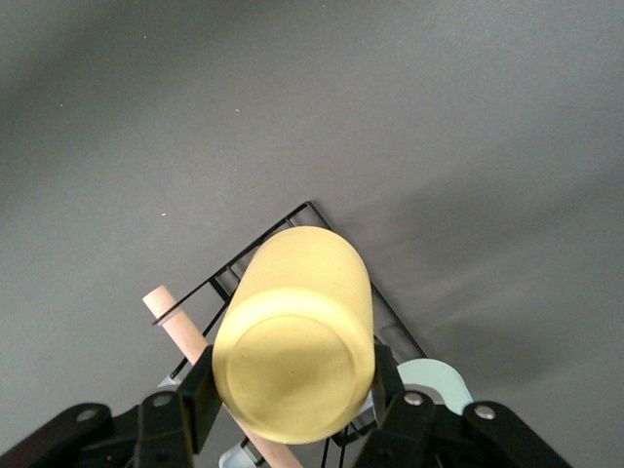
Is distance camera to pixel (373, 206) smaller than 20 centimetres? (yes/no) No
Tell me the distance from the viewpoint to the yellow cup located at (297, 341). Roughly 12.6 centimetres
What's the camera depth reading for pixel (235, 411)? Roughly 13.5 centimetres
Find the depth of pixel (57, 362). Roughly 44.2 centimetres
